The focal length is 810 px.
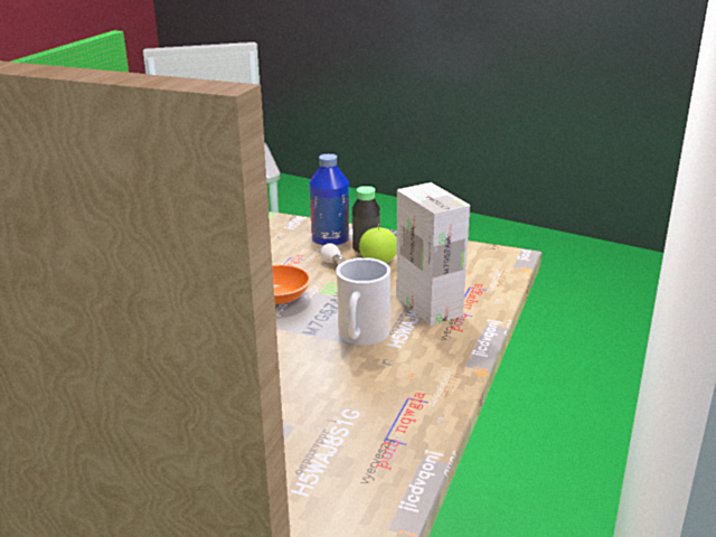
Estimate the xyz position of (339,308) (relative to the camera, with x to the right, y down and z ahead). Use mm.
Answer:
(-26, 56, 1136)

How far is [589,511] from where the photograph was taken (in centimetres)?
202.7

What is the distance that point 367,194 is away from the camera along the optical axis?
53.60 inches

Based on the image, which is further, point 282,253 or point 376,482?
point 282,253

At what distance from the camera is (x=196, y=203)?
341 millimetres

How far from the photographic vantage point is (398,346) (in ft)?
3.72

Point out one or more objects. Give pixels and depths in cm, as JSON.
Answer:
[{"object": "bottle", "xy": [329, 204], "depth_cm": 139.4}, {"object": "mug", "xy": [363, 301], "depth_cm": 110.6}, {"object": "bulb", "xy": [331, 254], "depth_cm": 134.7}, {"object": "box", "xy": [432, 252], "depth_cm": 113.0}]

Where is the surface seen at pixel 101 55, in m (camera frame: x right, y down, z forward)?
(-0.473, -0.393, 1.485)

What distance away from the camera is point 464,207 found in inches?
44.22

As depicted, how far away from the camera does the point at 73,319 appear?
0.40 metres

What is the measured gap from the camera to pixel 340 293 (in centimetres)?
112.1

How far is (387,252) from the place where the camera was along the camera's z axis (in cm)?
133.1

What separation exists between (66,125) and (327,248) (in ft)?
3.30

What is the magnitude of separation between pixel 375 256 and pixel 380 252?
12 mm

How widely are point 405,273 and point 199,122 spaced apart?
0.91 m

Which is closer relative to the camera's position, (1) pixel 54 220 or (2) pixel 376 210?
(1) pixel 54 220

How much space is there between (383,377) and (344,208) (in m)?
0.43

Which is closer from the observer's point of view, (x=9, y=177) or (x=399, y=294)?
(x=9, y=177)
